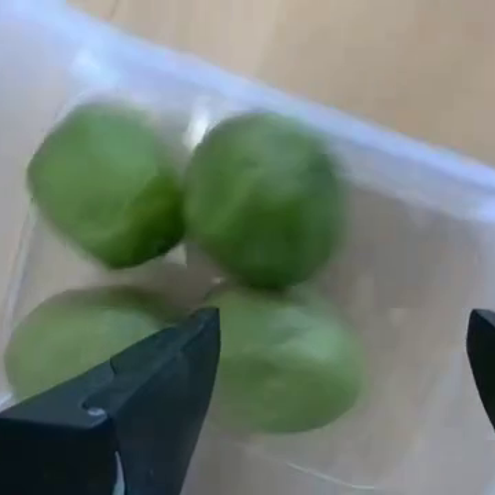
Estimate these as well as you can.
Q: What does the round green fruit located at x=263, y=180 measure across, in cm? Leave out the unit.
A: 5.0
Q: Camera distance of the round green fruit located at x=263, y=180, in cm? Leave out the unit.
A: 11.9
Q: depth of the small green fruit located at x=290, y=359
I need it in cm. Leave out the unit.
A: 13.4
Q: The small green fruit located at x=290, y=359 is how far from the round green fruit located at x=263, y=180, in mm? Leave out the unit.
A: 54
